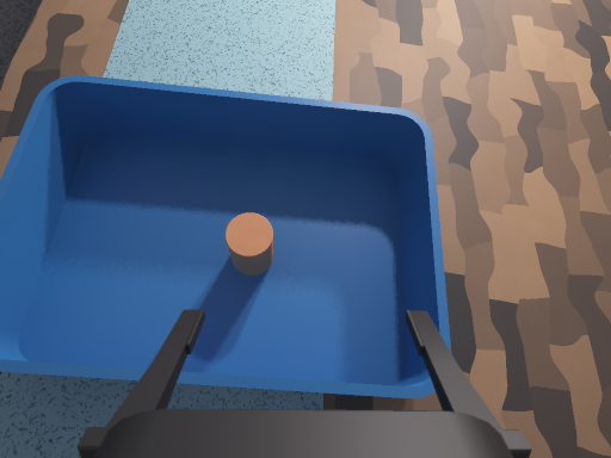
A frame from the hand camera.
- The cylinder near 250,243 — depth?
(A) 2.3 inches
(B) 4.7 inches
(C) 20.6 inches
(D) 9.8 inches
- D
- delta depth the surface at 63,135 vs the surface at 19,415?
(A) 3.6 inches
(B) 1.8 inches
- B
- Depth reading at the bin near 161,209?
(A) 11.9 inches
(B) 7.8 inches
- A
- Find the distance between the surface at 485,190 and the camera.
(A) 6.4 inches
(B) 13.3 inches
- B
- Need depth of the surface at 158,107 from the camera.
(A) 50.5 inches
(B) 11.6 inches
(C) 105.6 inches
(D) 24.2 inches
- B
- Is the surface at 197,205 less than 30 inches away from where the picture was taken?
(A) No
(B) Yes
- B
